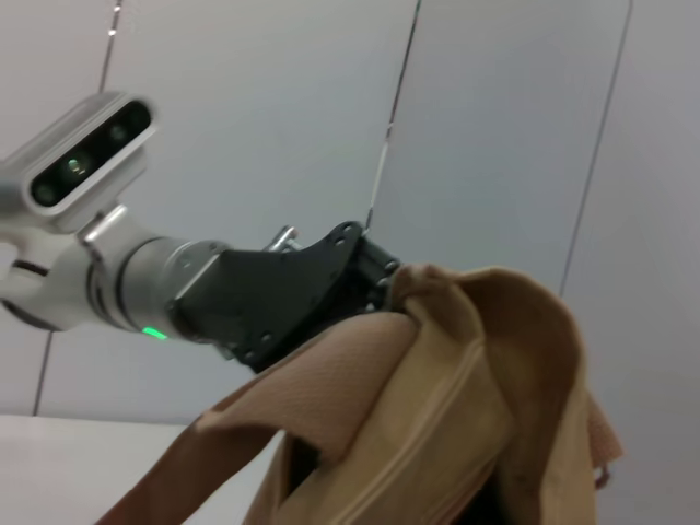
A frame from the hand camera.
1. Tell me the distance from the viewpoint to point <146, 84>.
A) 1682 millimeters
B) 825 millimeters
B)
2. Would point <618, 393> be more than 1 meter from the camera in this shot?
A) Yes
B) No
B)
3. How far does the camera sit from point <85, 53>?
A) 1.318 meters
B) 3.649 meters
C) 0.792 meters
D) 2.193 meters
C)
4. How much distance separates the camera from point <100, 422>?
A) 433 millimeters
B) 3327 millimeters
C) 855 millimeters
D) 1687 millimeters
C)
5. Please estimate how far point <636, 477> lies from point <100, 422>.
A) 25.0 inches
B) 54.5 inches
A)
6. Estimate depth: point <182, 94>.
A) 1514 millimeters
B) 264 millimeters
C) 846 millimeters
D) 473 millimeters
C)
